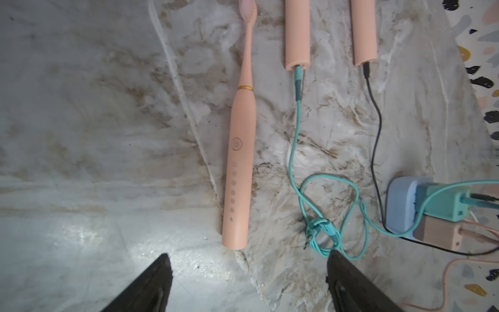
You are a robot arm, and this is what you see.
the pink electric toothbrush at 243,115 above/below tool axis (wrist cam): 5 centimetres up
